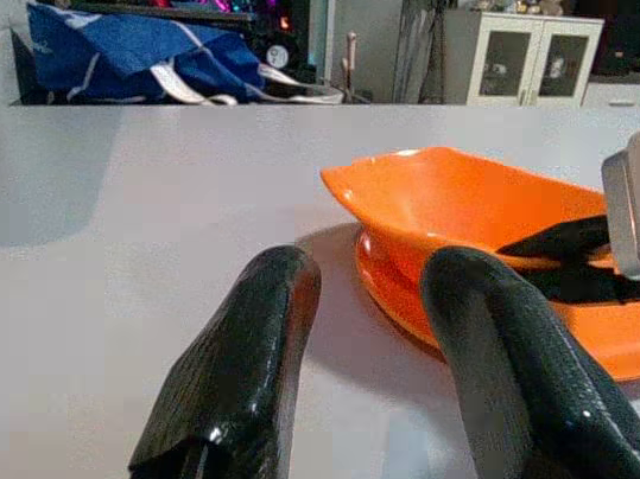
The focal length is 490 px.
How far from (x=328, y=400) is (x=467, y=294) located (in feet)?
0.510

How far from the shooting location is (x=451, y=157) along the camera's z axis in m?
0.360

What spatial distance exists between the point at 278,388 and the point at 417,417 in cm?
17.1

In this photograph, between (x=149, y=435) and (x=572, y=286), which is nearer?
(x=149, y=435)

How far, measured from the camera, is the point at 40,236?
1.101ft

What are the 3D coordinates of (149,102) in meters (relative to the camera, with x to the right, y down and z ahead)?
(-0.265, -0.214, 0.751)

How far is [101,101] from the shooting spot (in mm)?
740

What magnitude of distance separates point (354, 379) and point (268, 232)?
154mm

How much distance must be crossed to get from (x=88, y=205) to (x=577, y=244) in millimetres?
346

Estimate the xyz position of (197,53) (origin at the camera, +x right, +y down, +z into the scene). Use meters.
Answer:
(-0.195, -0.297, 0.765)

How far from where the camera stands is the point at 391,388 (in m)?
0.230

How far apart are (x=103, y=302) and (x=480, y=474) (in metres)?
0.245

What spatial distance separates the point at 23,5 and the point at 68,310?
70.5 cm

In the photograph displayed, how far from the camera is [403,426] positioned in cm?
21.2

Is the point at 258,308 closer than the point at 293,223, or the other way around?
the point at 258,308

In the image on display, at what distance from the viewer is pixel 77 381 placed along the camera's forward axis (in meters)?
0.223

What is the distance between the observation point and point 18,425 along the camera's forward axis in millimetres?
201

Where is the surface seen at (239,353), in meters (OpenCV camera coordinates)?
(-0.011, 0.015, 0.065)

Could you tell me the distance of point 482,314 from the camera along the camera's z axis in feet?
0.245

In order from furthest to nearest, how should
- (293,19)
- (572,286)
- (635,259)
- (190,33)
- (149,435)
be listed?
(293,19) → (190,33) → (572,286) → (635,259) → (149,435)

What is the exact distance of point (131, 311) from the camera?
27.0cm

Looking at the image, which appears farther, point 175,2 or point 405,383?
point 175,2

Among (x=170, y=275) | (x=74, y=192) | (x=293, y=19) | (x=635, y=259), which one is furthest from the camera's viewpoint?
(x=293, y=19)
